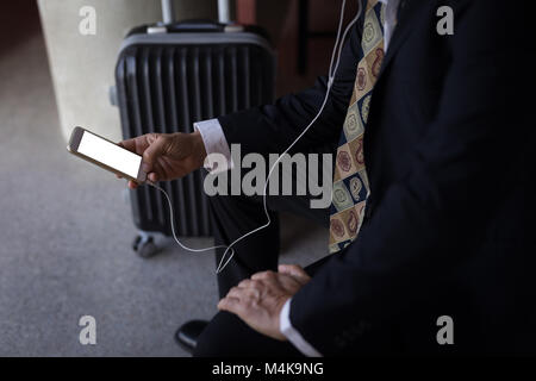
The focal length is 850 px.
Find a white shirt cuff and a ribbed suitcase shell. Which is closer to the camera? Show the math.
White shirt cuff: pixel (294, 333), depth ≈ 119.1 cm
Ribbed suitcase shell: pixel (182, 101), depth ≈ 179.2 cm
Depths: 119.1 < 179.2
Closer: white shirt cuff
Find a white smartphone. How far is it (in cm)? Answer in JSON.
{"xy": [106, 155], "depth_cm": 144.1}
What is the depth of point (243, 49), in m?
1.74
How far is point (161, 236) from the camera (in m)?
2.04
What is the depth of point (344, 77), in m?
1.50
